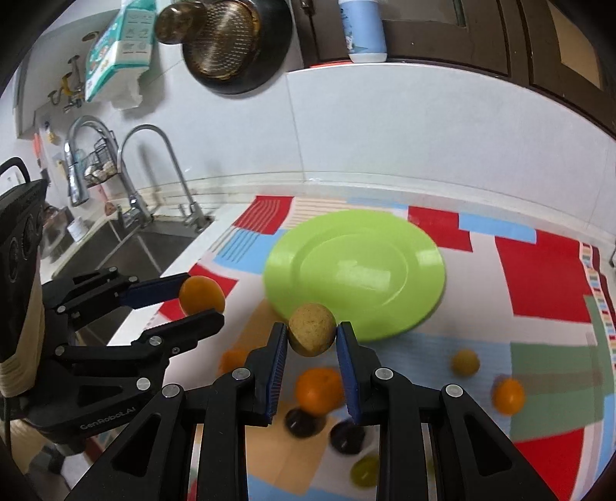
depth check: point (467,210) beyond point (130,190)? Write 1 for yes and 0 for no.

0

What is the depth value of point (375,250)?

30.6 centimeters.

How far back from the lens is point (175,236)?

Roughly 47.9 centimeters.

